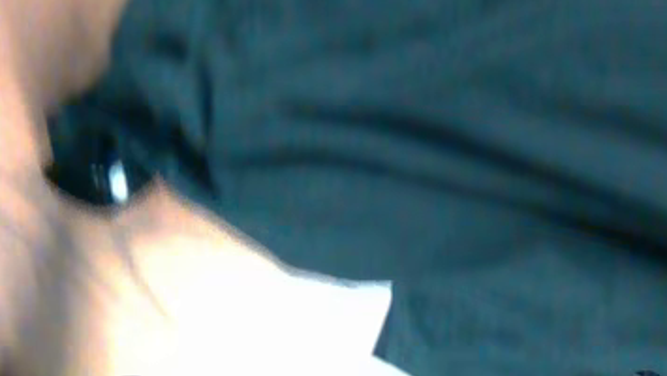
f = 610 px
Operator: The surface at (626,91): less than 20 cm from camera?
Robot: No
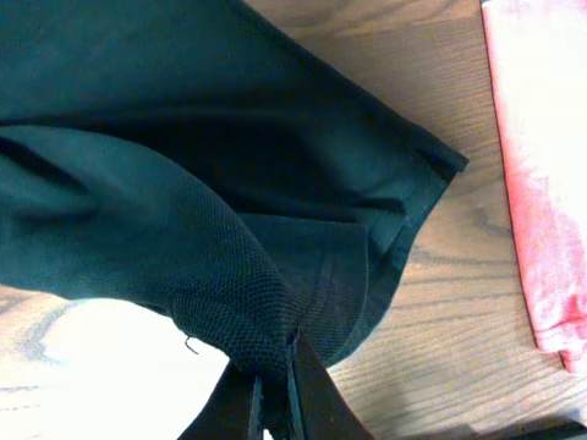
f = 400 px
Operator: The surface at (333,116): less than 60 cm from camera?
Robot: Yes
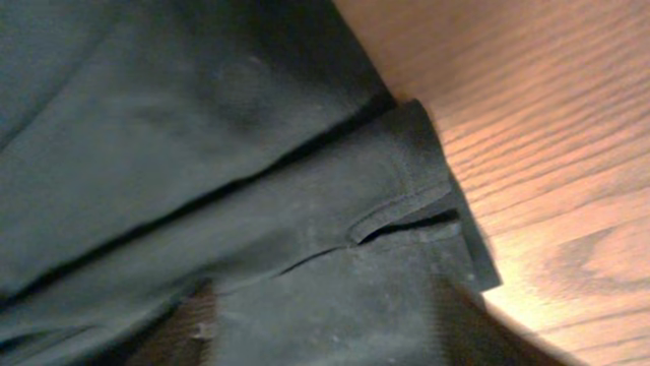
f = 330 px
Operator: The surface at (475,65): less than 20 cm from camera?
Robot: Yes
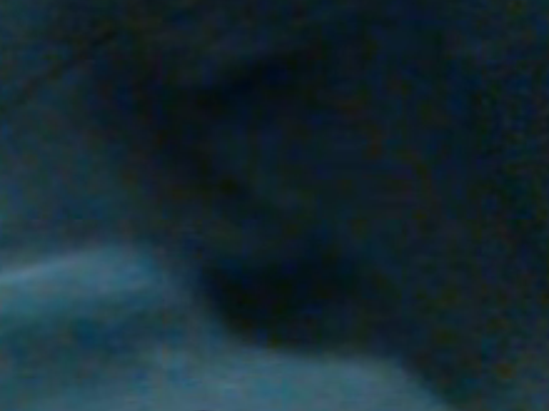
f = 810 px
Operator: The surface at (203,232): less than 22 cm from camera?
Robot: Yes
